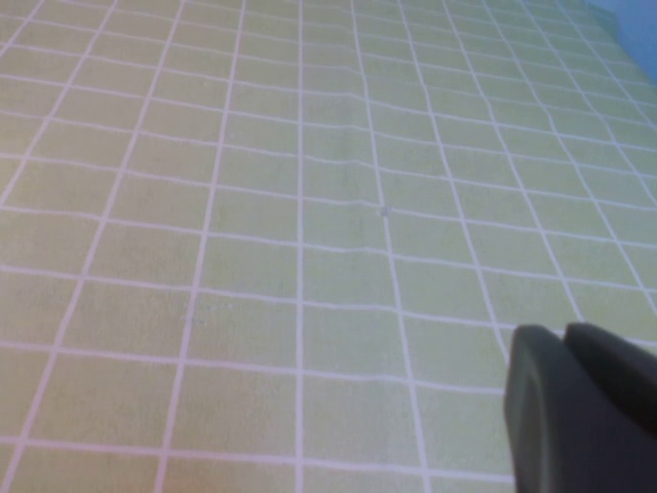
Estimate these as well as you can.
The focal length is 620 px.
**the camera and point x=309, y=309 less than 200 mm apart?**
No

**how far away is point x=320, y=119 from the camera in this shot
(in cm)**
The distance between the lens and point x=320, y=119 is 45.2 cm.

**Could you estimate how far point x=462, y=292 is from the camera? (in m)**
Point x=462, y=292 lies at roughly 0.377 m from the camera.

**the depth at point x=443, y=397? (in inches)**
The range from the camera to point x=443, y=397 is 12.2 in.

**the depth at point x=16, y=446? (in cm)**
In camera coordinates, point x=16, y=446 has a depth of 24.5 cm.

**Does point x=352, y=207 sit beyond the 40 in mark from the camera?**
No

